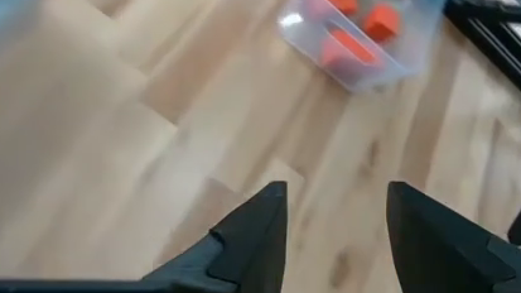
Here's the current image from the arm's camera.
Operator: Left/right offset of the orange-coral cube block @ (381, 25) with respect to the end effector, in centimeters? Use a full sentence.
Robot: Laterally, the orange-coral cube block @ (381, 25) lies away from the gripper tips by 7.4 centimeters right.
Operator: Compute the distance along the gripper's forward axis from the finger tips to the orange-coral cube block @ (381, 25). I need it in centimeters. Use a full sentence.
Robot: The fingertips would draw even with the orange-coral cube block @ (381, 25) after a forward move of 38.3 centimeters.
